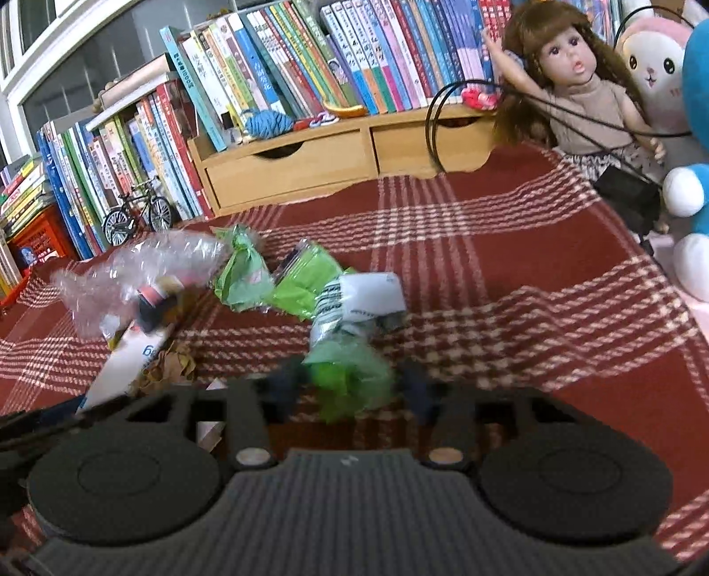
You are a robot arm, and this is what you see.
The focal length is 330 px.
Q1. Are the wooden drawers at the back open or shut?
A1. They're shut.

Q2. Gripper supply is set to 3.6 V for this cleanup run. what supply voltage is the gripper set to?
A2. It's set to 3.6 V.

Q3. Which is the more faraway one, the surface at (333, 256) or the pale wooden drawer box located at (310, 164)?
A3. the pale wooden drawer box located at (310, 164)

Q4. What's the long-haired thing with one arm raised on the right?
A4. a doll

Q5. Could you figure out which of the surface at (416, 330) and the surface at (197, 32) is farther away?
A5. the surface at (197, 32)

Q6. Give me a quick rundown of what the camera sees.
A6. A black gripper over a dark red checked cloth strewn with plastic wrappers and bits of trash, with rows of books, wooden drawers and some toys behind.

